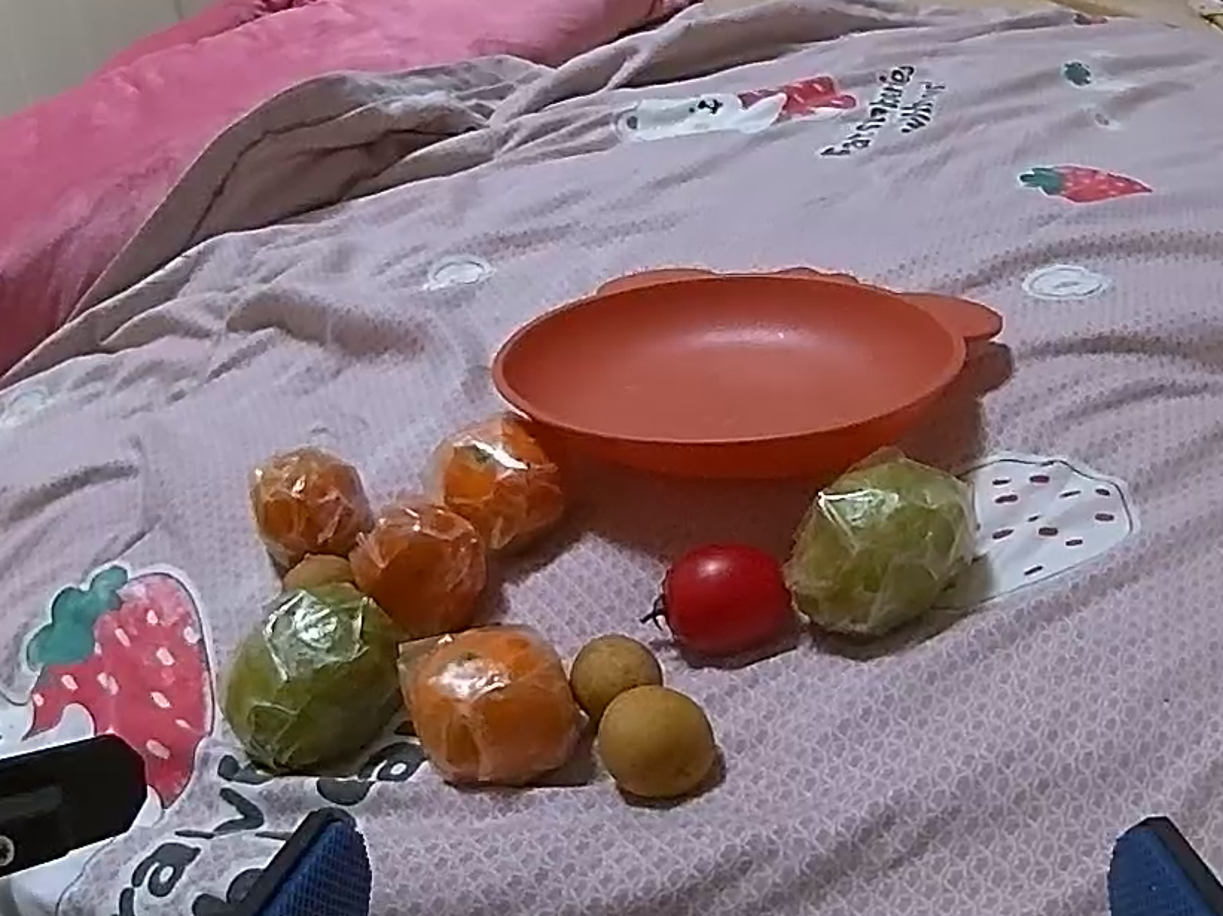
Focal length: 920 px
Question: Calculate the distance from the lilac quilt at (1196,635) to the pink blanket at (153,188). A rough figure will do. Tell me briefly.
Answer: It comes to 59 centimeters.

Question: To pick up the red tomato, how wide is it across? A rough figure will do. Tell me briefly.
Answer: Close to 3 centimeters.

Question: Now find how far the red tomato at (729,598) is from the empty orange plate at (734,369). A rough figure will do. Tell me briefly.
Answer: That's roughly 12 centimeters.

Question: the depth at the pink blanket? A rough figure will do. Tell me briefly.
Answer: It's 45 centimeters away.

